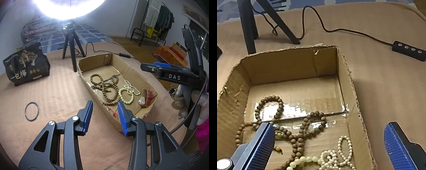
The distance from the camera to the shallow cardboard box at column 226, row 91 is 25.4 cm.
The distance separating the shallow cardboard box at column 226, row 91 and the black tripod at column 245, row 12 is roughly 14.6 cm.
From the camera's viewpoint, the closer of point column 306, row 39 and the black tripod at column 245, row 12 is the black tripod at column 245, row 12.
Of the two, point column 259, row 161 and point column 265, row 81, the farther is point column 265, row 81.
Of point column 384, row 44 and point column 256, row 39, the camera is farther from point column 256, row 39.
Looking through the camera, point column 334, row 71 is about 31.4 cm away.
